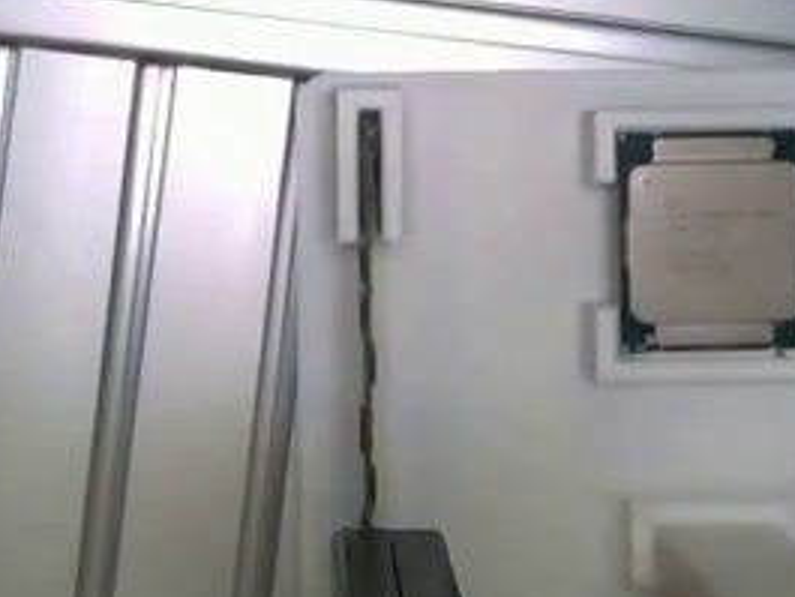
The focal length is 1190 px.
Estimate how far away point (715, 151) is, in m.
0.277
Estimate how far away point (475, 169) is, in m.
0.288
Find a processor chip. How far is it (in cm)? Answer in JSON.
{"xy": [709, 199], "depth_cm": 27.5}
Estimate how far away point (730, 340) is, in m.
0.277
